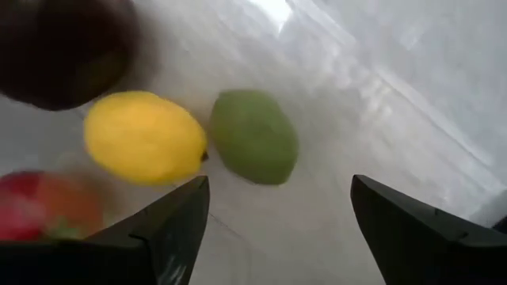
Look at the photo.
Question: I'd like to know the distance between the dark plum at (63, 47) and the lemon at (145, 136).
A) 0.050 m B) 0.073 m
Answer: A)

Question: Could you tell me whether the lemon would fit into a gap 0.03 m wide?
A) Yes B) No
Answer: B)

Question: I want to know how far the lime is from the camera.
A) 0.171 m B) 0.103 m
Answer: A)

